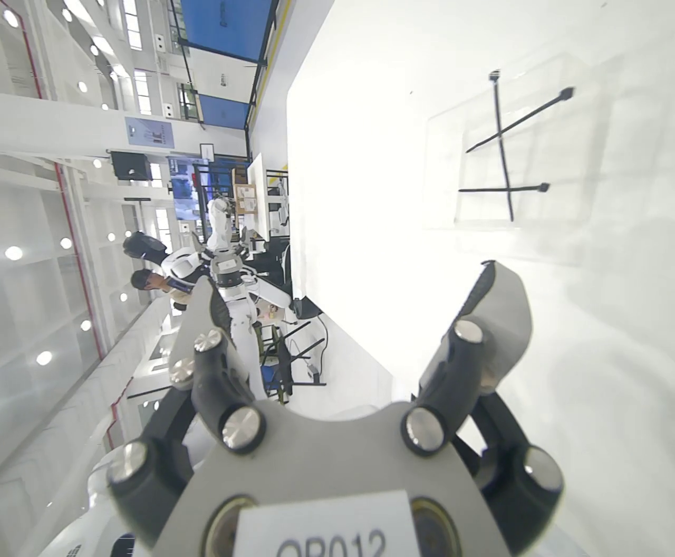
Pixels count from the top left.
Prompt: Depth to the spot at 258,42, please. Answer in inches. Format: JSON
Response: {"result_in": 117.6}

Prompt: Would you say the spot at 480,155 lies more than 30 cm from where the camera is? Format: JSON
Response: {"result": false}

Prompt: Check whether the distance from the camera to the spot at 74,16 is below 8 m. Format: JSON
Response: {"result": true}

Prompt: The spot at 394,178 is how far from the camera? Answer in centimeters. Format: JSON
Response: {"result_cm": 30.2}

